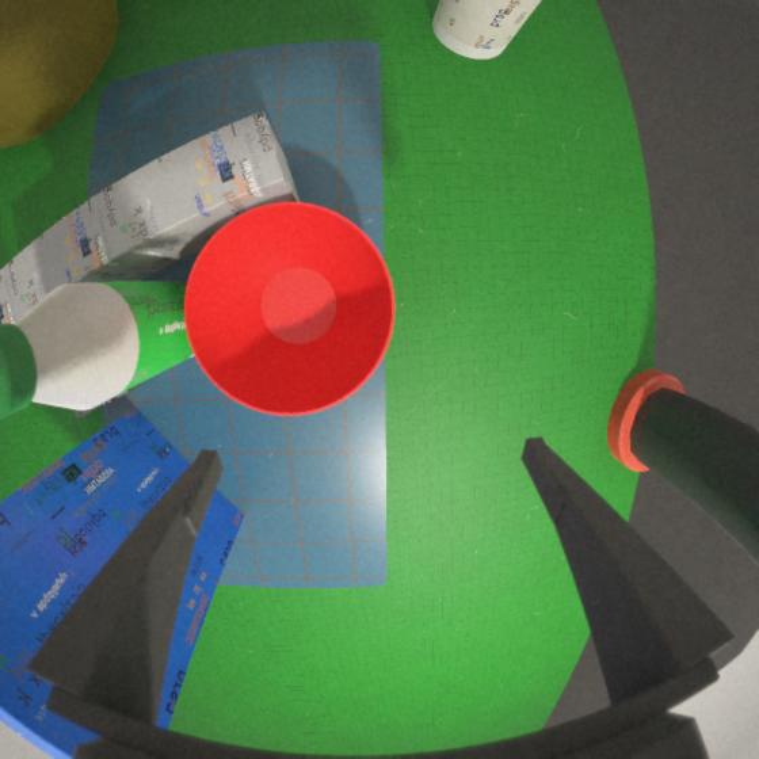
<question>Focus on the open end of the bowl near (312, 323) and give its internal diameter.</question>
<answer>108 mm.</answer>
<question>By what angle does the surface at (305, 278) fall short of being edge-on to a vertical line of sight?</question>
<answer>90°.</answer>
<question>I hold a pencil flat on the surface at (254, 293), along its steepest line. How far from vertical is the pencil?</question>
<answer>46°.</answer>
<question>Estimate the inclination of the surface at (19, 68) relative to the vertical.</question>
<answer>8°.</answer>
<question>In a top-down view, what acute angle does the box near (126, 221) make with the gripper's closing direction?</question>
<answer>16°.</answer>
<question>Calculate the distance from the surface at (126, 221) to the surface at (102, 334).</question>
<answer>72 mm.</answer>
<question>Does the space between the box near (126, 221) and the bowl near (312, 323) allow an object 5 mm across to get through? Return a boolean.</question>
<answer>False</answer>
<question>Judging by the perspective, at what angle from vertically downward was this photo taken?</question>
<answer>15°.</answer>
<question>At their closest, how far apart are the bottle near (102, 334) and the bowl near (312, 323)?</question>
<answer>4 mm.</answer>
